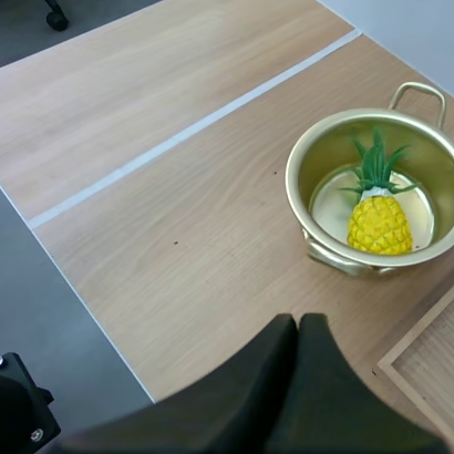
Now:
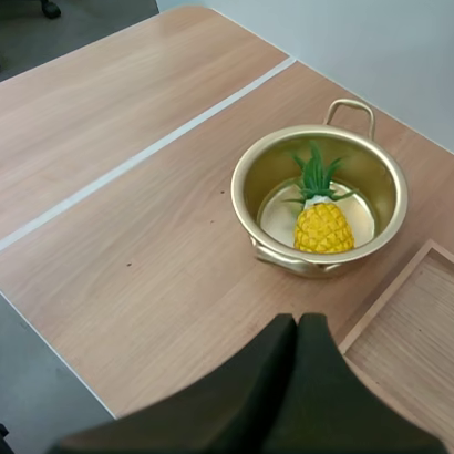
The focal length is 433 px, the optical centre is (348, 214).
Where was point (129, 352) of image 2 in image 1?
[170, 335]
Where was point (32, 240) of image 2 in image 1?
[84, 209]
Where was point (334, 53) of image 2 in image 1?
[405, 28]
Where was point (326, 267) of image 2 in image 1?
[380, 269]
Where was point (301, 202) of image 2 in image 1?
[358, 192]
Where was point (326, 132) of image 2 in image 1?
[391, 117]
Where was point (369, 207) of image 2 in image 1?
[430, 203]
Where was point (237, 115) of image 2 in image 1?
[296, 90]
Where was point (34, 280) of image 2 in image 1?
[84, 250]
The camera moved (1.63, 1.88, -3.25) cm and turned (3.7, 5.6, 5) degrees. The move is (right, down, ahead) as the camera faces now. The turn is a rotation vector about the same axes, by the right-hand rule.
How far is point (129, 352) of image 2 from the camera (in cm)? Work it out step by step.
In image 1: (170, 335)
Lens distortion: small
With the camera's turn undone = (170, 335) rotated by (-3.7, -5.6, -5) degrees = (127, 390)
Parallax in y = 390 - 352 = 38 px
Pixels from centre = 390 - 214 = 176 px
Depth = (focal length · move down - pixels from centre · move ahead) / parallax = (433 · 1.88 - 176 · (-3.25)) / 38 = (814.04 - (-572)) / 38 = 1386.04 / 38 = 36.5 cm
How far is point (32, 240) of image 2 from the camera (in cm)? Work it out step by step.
In image 1: (84, 209)
Lens distortion: too large to triangulate
Estimated depth ≈ 41.8 cm
